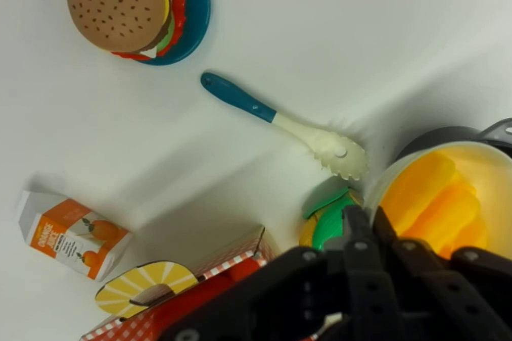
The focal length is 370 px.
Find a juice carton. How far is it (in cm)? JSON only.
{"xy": [77, 234], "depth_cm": 34.2}
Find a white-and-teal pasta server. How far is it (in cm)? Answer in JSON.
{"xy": [340, 151], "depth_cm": 34.0}
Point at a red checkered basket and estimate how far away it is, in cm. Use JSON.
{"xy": [124, 338], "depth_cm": 35.6}
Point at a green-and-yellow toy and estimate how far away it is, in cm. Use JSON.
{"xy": [332, 222], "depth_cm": 33.5}
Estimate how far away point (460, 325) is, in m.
0.084
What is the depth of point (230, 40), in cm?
32.1
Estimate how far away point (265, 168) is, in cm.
35.9
